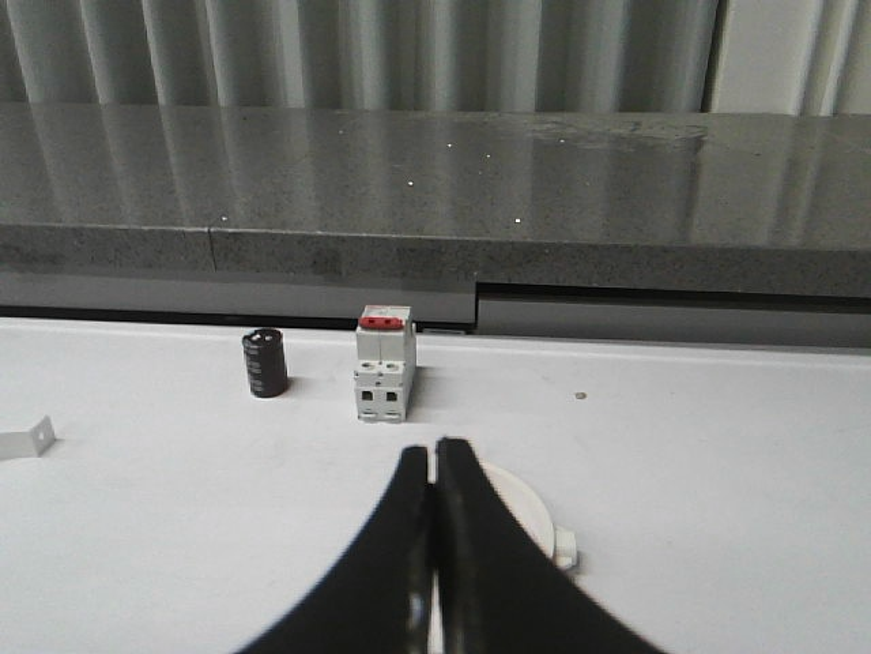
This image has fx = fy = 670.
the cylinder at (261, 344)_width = 28 mm
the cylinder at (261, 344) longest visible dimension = 55 mm
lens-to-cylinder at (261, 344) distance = 507 mm
